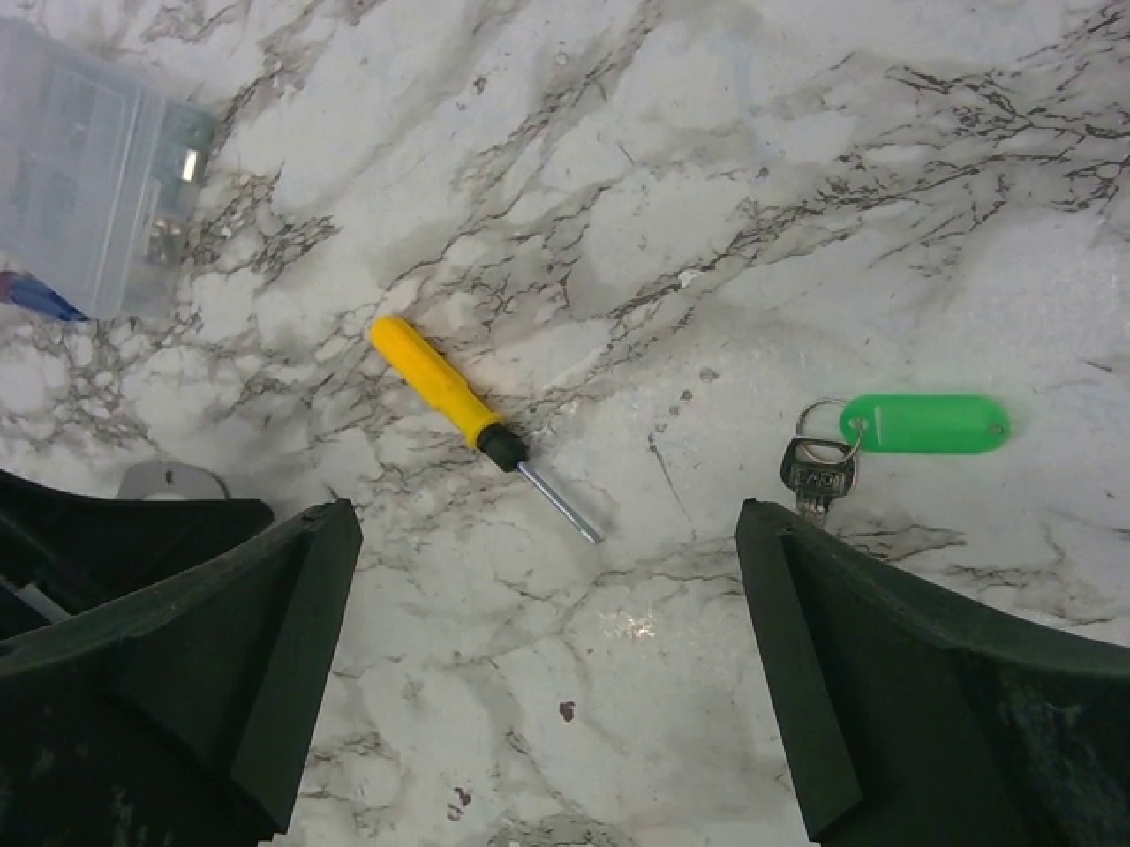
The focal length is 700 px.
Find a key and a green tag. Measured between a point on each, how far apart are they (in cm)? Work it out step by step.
Key: pixel (818, 484), depth ≈ 24.0 cm
Green tag: pixel (901, 422), depth ≈ 21.9 cm
Gap across the image ≈ 2.9 cm
Depth gap = 24.0 − 21.9 = 2.1 cm
Straight-line distance = √(gap across the image² + depth gap²) = √(2.9² + 2.1²) = 3.6 cm
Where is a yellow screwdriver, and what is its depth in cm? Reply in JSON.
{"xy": [401, 344], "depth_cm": 31.2}
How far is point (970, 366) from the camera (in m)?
0.218
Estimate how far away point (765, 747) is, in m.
0.255
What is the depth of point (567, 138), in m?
0.284
